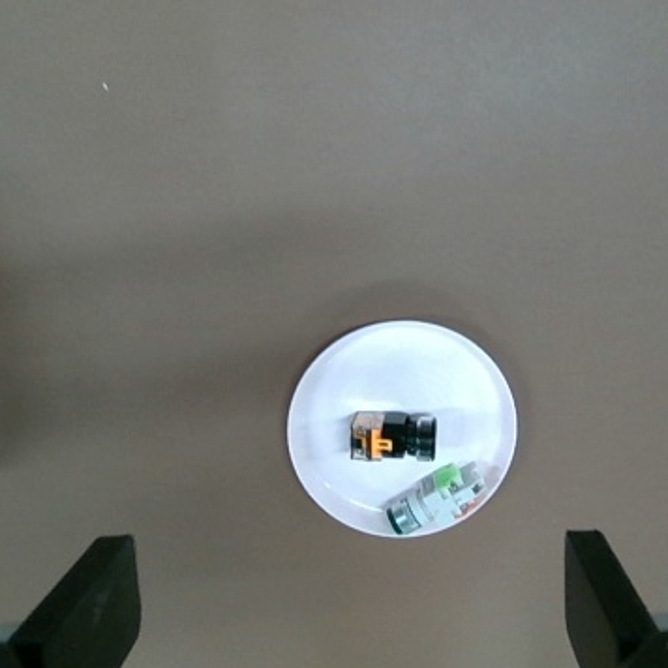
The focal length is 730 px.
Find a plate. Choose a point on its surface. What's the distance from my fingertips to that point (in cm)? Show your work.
Where the fingertips would meet: at (350, 547), depth ≈ 16.4 cm
Plate: at (338, 477), depth ≈ 59.6 cm
Forward = object depth − fingertip depth = 59.6 − 16.4 = 43.2 cm
Right of the fingertips ≈ -3.8 cm
Down from the fingertips ≈ 10.0 cm
Straight-line distance = √(forward² + right² + down²) = √(43.2² + (-3.8)² + 10.0²) = 44.5 cm
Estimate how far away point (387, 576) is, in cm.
62.4
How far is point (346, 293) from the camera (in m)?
0.576
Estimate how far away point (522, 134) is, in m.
0.558
